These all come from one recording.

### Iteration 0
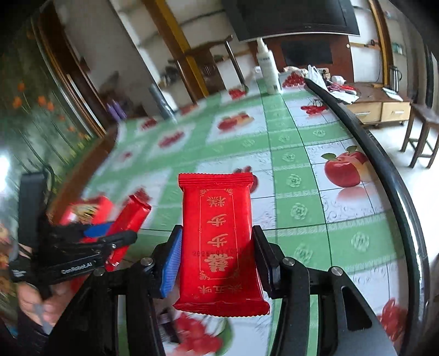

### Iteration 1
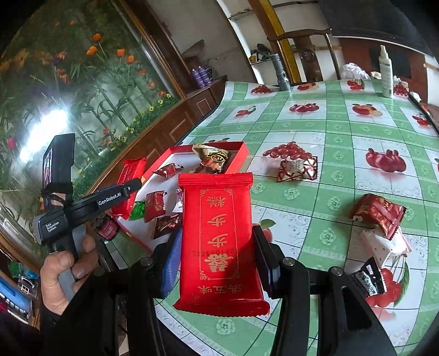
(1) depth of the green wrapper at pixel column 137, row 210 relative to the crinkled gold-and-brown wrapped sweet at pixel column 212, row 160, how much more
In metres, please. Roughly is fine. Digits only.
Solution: 0.05
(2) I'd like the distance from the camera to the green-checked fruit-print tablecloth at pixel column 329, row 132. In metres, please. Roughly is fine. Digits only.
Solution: 0.28
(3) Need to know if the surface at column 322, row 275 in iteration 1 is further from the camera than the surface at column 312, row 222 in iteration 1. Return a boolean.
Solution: false
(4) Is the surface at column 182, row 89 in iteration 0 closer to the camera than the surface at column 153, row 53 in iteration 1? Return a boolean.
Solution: false
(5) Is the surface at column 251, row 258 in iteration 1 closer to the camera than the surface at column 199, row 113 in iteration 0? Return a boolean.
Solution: true
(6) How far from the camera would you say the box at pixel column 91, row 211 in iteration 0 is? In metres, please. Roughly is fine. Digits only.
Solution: 0.30
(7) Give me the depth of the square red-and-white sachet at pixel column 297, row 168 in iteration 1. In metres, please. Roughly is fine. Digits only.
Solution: 0.23
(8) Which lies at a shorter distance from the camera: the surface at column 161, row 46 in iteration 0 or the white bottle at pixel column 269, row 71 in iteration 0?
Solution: white bottle at pixel column 269, row 71 in iteration 0
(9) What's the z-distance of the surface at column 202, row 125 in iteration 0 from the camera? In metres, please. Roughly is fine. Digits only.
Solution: 0.44
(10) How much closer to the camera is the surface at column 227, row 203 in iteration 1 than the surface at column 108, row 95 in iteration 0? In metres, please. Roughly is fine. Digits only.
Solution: 1.18
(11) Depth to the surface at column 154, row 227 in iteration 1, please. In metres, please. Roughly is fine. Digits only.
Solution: 0.30
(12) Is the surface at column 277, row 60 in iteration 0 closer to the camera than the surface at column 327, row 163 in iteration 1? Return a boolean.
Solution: false
